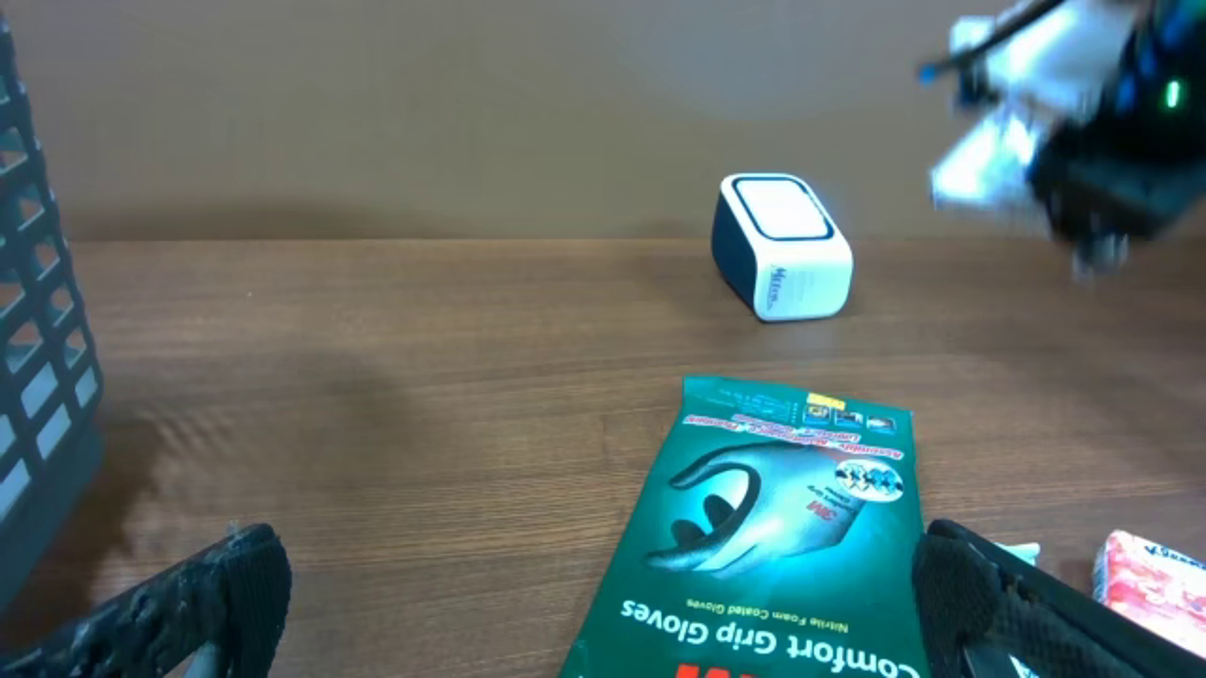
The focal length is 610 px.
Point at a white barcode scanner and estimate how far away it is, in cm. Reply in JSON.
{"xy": [781, 247], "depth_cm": 47.9}
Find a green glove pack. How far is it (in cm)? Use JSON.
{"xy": [756, 590], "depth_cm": 25.6}
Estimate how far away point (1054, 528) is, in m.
0.330
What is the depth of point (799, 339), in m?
0.481
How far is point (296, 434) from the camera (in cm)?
34.9
